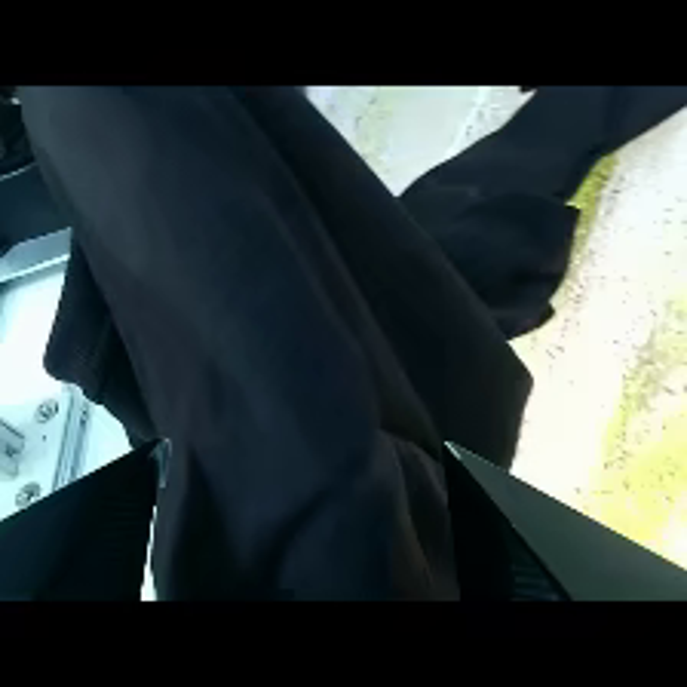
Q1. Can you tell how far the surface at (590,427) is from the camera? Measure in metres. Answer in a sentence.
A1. From where the picture was taken, the surface at (590,427) is about 0.389 metres away.

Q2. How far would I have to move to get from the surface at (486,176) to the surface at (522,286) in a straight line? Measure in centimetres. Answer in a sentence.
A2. distance from the surface at (486,176) to the surface at (522,286) is roughly 11.4 centimetres

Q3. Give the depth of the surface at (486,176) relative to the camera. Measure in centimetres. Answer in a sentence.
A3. Along the camera's viewing axis, the surface at (486,176) is 51.6 centimetres out.

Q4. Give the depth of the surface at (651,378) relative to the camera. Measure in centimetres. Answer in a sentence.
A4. Along the camera's viewing axis, the surface at (651,378) is 39.0 centimetres out.

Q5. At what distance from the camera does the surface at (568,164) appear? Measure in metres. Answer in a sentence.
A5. The surface at (568,164) appears at a camera distance of 0.502 metres.

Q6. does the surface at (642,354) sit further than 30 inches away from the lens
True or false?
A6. False

